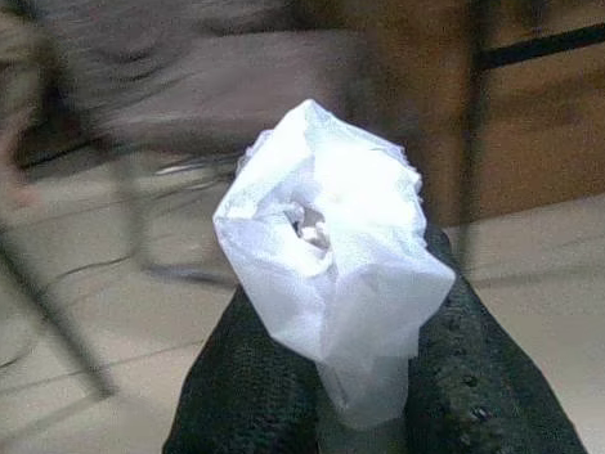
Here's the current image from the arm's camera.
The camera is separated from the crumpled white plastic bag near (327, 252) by 7 centimeters.
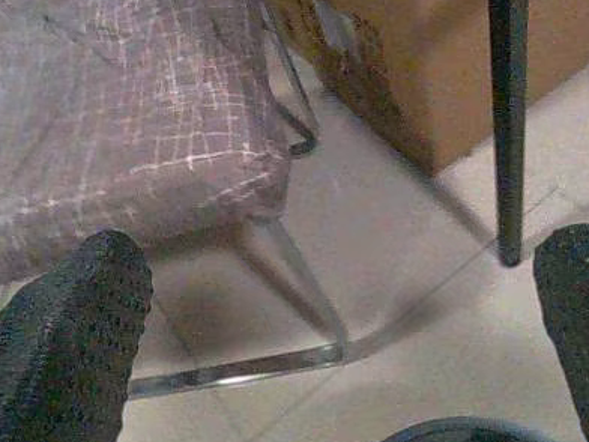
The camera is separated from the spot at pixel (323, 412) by 76 centimeters.
